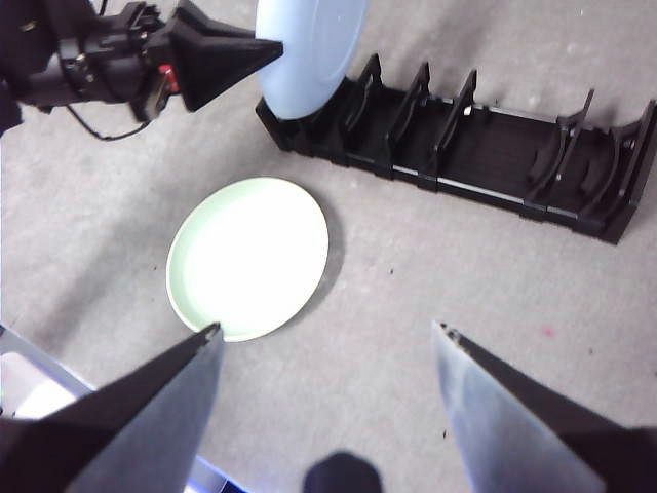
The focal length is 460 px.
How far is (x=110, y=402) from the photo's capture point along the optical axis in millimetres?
84

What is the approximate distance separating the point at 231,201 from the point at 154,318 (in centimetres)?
16.9

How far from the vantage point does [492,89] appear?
55.5 cm

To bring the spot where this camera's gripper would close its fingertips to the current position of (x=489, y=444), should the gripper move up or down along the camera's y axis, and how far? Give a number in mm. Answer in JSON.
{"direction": "down", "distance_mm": 17}

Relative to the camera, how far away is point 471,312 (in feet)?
1.497

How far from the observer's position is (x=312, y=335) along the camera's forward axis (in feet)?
1.619

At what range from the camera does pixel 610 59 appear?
0.527 m

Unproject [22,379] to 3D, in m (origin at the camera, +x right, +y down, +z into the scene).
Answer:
(-0.387, 0.166, 0.570)

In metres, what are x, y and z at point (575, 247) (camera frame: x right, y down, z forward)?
(0.233, 0.002, 0.454)

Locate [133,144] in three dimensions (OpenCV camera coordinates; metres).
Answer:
(-0.301, -0.150, 0.691)

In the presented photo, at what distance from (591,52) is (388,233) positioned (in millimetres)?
316

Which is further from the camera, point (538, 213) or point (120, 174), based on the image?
point (120, 174)

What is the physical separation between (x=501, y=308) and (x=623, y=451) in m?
0.406

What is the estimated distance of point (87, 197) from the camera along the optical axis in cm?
67.1

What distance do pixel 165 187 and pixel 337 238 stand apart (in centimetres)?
26.9

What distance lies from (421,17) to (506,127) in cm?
22.5

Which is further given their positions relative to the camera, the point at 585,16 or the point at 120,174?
the point at 120,174

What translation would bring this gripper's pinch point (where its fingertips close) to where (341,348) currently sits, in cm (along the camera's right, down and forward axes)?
(0.5, 8.2, 34.5)

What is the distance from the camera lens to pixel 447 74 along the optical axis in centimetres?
58.3

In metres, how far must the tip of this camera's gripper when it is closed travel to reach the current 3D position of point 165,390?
0.054

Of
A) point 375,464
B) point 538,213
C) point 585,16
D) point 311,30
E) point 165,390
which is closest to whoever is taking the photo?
point 165,390

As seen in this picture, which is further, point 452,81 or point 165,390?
point 452,81

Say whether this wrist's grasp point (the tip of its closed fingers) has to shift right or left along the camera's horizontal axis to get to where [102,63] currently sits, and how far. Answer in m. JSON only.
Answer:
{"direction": "left", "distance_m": 0.178}

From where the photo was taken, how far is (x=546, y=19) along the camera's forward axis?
574 millimetres

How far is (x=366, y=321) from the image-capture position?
1.583 feet

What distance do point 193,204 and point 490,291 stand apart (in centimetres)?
38.8

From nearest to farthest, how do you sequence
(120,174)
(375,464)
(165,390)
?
(165,390), (375,464), (120,174)
